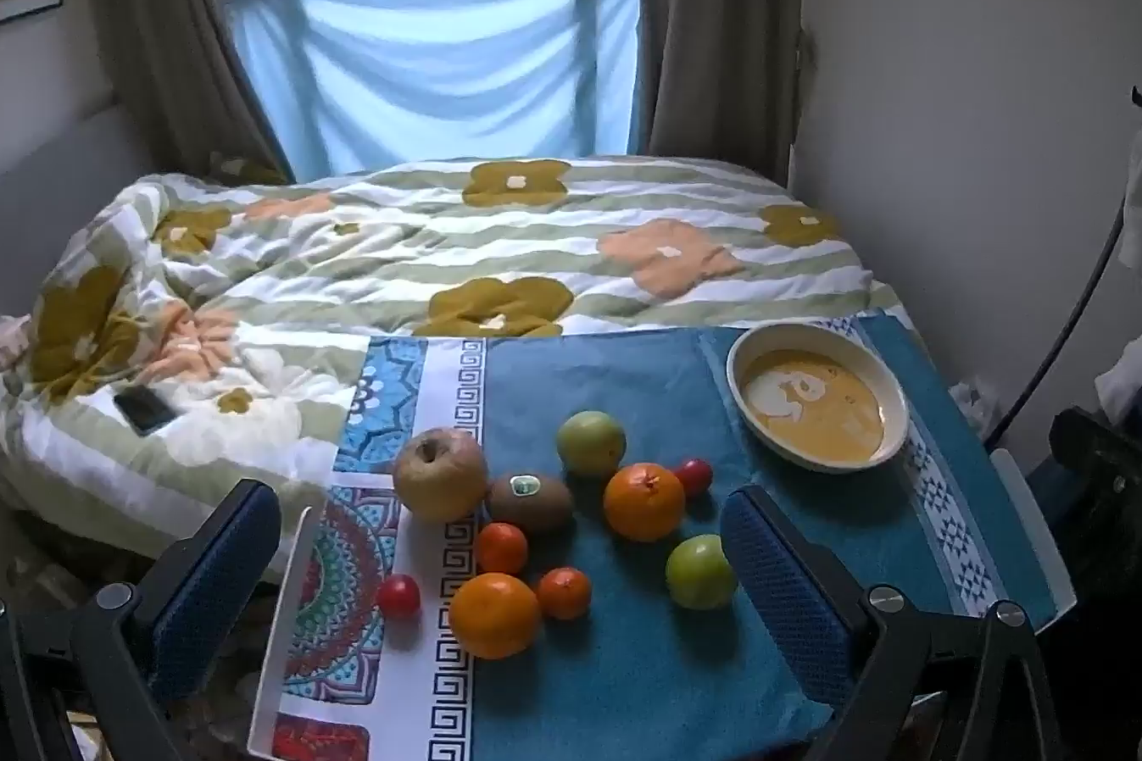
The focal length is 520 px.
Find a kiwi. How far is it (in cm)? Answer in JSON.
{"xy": [529, 502], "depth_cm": 36.2}
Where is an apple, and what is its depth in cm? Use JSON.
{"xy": [442, 474], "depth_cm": 35.4}
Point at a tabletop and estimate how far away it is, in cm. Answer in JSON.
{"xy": [633, 716], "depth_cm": 25.8}
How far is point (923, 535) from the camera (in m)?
0.321
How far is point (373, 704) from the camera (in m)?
0.268
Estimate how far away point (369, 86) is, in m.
1.517
